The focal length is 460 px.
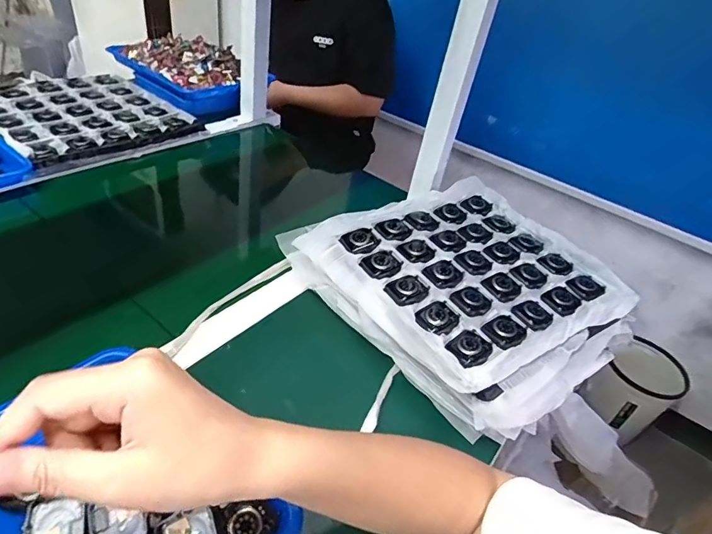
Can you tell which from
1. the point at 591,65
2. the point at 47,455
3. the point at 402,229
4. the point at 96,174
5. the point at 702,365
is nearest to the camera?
the point at 47,455

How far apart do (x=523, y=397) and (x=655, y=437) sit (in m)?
0.999

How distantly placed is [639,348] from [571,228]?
0.339 m

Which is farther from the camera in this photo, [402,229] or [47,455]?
[402,229]

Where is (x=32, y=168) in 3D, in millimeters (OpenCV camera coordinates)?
(-473, -144, 673)

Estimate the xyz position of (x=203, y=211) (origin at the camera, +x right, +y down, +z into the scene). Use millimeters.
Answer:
(-594, -217, 1789)

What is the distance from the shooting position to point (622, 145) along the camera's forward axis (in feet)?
2.948

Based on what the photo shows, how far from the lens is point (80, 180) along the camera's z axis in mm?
1789

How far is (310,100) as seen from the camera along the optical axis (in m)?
1.143

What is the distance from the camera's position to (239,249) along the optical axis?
3.536ft

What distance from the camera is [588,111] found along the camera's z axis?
0.877 meters

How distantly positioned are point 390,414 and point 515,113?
2.621ft

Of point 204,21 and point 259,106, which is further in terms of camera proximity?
point 204,21

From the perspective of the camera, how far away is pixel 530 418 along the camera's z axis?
17.39 inches

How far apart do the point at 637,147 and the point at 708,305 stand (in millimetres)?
367

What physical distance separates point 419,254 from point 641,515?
26.21 inches

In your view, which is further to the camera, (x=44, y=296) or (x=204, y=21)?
(x=204, y=21)

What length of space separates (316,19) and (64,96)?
0.610m

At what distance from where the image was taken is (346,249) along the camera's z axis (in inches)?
21.87

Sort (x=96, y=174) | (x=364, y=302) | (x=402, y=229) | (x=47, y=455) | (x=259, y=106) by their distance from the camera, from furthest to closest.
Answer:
(x=96, y=174) → (x=259, y=106) → (x=402, y=229) → (x=364, y=302) → (x=47, y=455)

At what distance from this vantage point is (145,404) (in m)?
0.208

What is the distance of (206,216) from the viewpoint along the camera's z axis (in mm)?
1798

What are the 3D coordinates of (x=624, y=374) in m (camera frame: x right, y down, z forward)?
(0.594, 0.238, 1.021)
